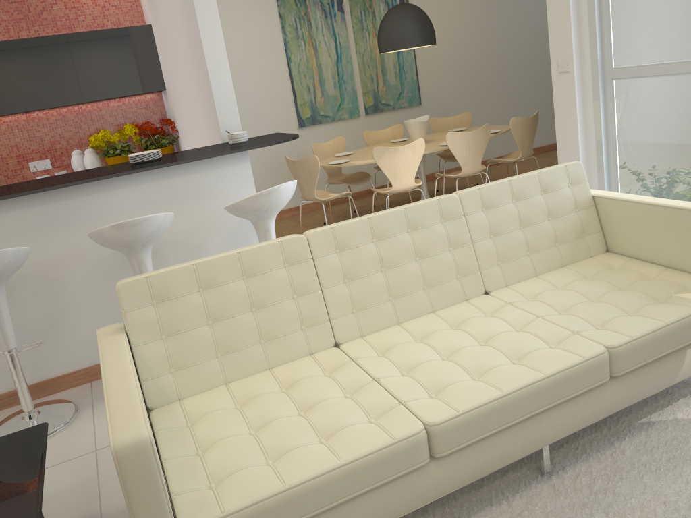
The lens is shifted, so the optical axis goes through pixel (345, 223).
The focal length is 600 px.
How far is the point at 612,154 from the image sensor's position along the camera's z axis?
483cm

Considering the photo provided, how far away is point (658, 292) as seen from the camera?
2.57 m

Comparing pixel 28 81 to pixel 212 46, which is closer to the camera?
pixel 212 46

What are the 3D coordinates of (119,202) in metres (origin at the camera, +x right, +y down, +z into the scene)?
(-1.34, -0.13, 3.55)

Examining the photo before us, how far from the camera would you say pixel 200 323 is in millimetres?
2351

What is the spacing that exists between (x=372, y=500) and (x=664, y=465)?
1.11 m

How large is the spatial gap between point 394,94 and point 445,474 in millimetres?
6199

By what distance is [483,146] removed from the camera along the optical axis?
18.7 feet

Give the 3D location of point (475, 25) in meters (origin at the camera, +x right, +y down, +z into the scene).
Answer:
(1.74, -2.64, 7.98)

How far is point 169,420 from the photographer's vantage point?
216 centimetres

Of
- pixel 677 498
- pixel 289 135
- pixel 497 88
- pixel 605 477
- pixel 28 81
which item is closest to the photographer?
pixel 677 498

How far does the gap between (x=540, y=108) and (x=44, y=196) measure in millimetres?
7111

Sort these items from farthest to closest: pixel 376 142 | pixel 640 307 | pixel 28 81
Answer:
1. pixel 376 142
2. pixel 28 81
3. pixel 640 307

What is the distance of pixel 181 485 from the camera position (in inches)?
70.6

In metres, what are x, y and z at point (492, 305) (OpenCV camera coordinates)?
(0.66, 0.37, 2.70)

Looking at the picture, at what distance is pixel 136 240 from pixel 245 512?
182 centimetres

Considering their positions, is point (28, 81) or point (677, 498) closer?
point (677, 498)

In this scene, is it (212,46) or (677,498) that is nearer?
(677,498)

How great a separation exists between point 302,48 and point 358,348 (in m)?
5.27

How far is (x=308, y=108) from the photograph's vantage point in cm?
718

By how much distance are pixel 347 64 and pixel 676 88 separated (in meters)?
3.98

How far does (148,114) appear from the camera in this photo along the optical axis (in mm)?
6467

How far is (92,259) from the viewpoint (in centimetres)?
353
